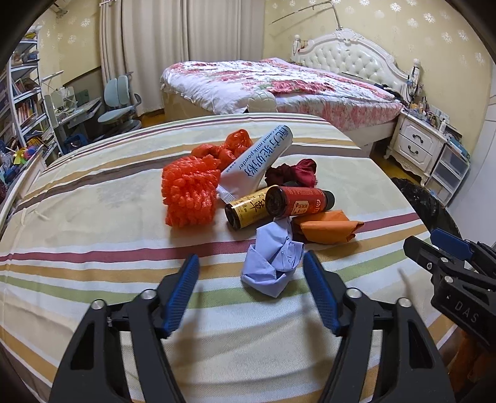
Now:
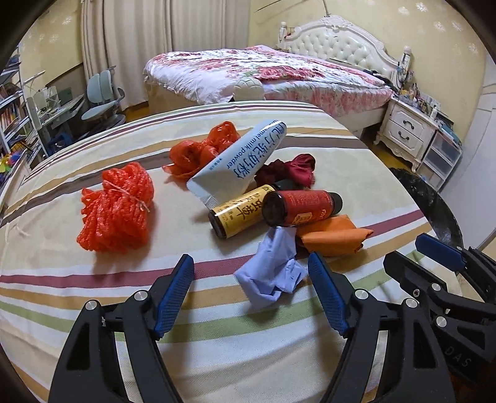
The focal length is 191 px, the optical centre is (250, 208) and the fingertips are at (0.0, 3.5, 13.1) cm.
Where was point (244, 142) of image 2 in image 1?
[253, 146]
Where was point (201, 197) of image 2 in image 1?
[220, 194]
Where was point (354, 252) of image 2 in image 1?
[346, 240]
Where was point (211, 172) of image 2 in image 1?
[228, 172]
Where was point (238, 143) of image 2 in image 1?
[250, 148]
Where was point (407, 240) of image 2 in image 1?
[400, 237]
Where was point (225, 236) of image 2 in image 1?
[240, 226]
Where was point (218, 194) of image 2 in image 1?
[234, 191]
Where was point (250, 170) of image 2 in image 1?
[258, 169]
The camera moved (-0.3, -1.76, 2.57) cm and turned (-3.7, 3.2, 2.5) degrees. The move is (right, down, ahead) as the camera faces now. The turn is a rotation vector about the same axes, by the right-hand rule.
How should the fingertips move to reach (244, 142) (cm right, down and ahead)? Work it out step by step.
Match in image 1: (253, 146)
Lens distortion: small
Corrected for the turn = (253, 146) rotated by (3.7, -3.2, -2.5) degrees = (239, 132)
Parallax in y = 132 − 142 = -10 px
Pixels from centre = 132 − 208 = -76 px
Depth = (focal length × move down − pixels from centre × move ahead) ÷ parallax = (191 × (-1.76) − (-76) × 2.57) ÷ (-10) = (-336.16 − (-195.32)) ÷ (-10) = -140.84 ÷ (-10) = 14.1 cm
Right of the camera ≈ -0.5 cm
Down from the camera ≈ -5.1 cm
From the fingertips = (right, down, depth) − fingertips = (-0.5, -5.1, 14.1) − (0.0, 3.5, 13.1) = (-0.5, -8.6, 1.0) cm
Would the fingertips close on that exact spot? no
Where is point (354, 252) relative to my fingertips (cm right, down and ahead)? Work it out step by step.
Match in image 1: (346, 240)
Lens distortion: too large to triangulate
Depth by eye ≈ 11.7 cm
Right of the camera ≈ 7.3 cm
Down from the camera ≈ 3.1 cm
From the fingertips = (right, down, depth) − fingertips = (7.3, 3.1, 11.7) − (0.0, 3.5, 13.1) = (7.3, -0.4, -1.4) cm
Would the fingertips close on that exact spot? no
